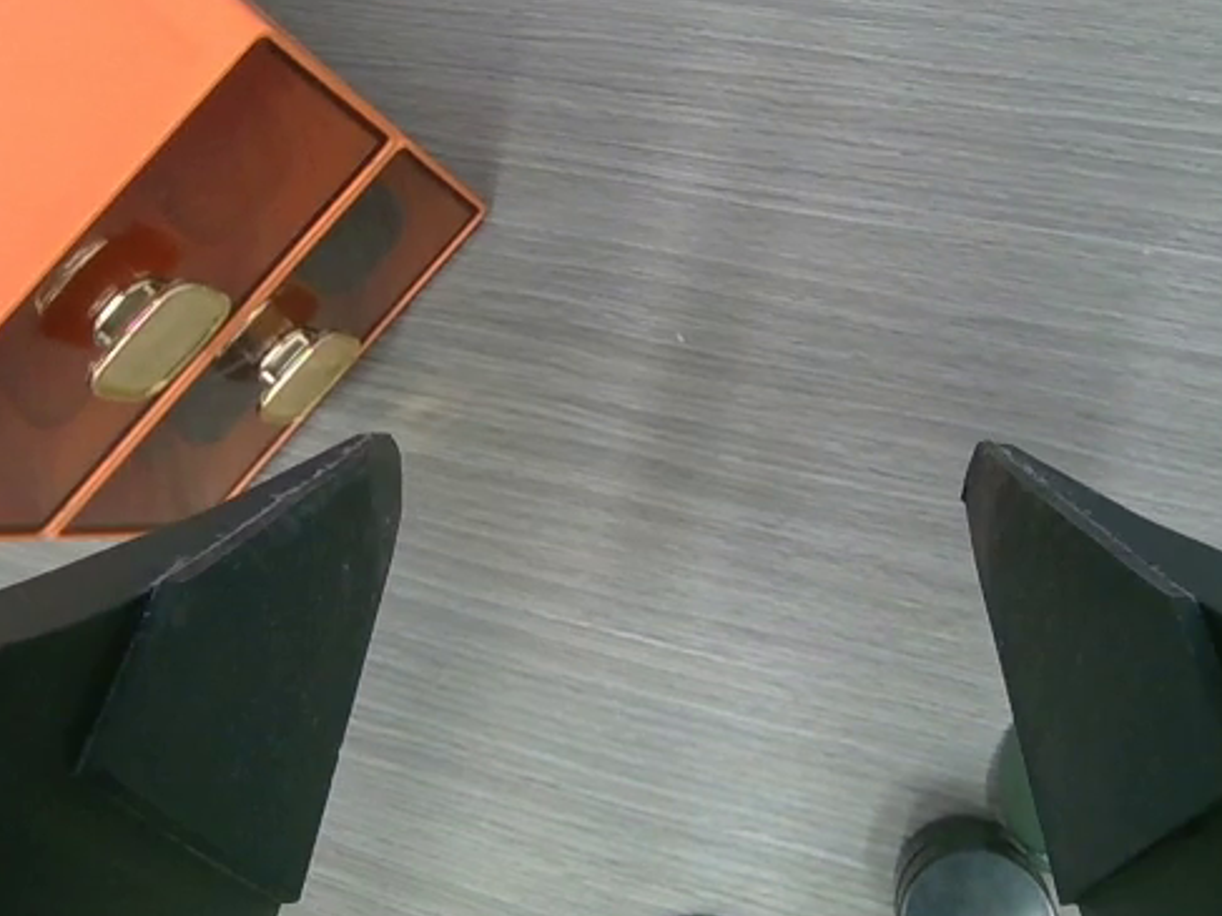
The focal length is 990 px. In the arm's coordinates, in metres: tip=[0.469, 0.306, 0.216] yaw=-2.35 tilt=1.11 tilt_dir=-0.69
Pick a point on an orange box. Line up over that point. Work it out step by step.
Orange box: at (159, 227)
Where the gripper would land: (789, 517)
Gap right in the image: about -0.145 m
Gap up in the image: about 0.066 m
Image right, in the arm's axes = (cos(yaw), sin(yaw)) = (cos(-2.35), sin(-2.35)) = (-0.703, -0.711)
Image up, in the arm's axes = (-sin(yaw), cos(yaw)) = (0.711, -0.703)
Move = gap right * image right + gap up * image up = -0.145 * (-0.703, -0.711) + 0.066 * (0.711, -0.703) = (0.149, 0.057) m
Goal = tip + move = (0.469, 0.306) + (0.149, 0.057) = (0.618, 0.363) m
Length of the move = sqrt(0.149^2 + 0.057^2) = 0.160 m
Lined up before the move (within 0.02 m)? 0.160 >= 0.02, so no
